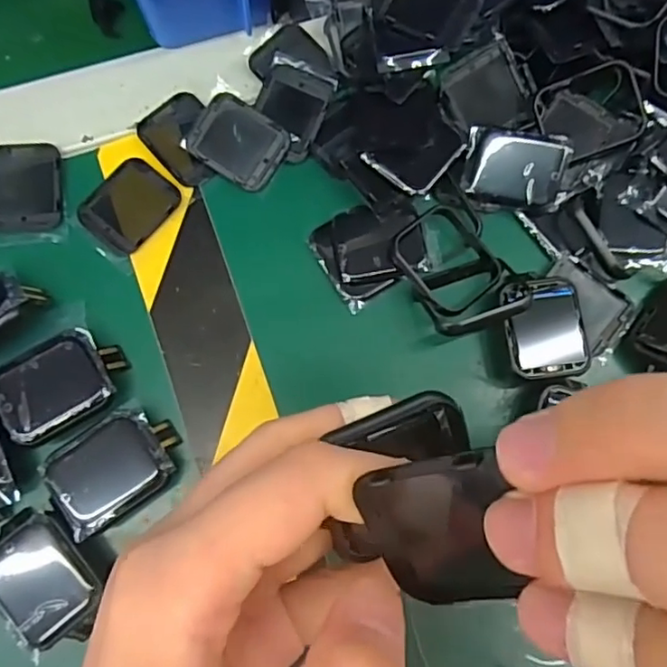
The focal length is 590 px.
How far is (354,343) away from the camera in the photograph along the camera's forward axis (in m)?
0.261

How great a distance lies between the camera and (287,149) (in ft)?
0.892

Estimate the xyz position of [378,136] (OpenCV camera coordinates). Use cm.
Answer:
(2.0, -8.7, 26.2)

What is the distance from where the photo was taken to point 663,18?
0.838 ft

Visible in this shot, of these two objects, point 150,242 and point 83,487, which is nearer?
point 83,487

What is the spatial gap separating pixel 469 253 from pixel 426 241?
0.075 ft

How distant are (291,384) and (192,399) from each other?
0.042 metres

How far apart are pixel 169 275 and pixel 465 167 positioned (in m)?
0.142

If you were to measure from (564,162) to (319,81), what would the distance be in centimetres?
11.6

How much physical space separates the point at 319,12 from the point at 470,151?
0.309 feet

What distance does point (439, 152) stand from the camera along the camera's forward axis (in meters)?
0.268

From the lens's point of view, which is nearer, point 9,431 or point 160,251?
point 9,431

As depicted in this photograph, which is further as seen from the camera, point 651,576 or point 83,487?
point 83,487

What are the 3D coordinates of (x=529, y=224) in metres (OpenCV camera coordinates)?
(0.090, -0.050, 0.272)

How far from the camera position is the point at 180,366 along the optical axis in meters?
0.256

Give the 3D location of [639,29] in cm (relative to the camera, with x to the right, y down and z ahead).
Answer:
(13.6, -13.5, 26.3)

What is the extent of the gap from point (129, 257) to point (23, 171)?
2.47 inches

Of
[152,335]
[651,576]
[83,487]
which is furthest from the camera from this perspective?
[152,335]

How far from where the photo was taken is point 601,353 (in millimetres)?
264

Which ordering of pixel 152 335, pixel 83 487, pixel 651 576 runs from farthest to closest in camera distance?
1. pixel 152 335
2. pixel 83 487
3. pixel 651 576

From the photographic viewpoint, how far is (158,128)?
271 mm

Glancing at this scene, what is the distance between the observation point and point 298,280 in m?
0.262

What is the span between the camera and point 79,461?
0.746ft
